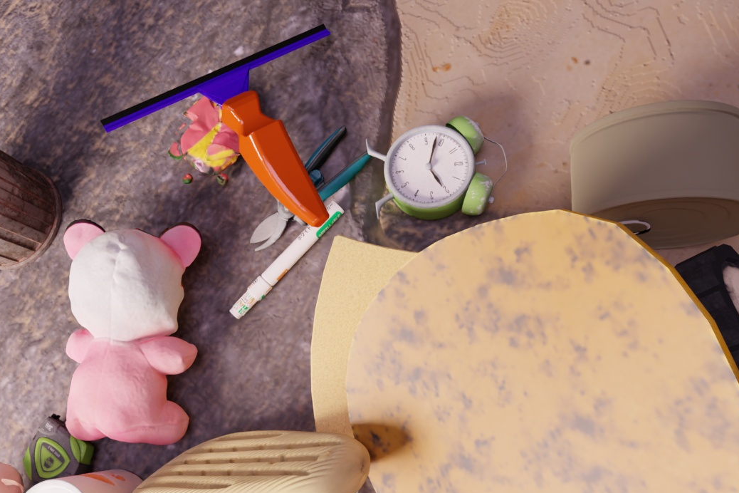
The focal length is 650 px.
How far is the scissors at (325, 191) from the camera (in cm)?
64.3
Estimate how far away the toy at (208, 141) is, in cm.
67.2
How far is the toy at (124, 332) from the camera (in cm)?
62.4
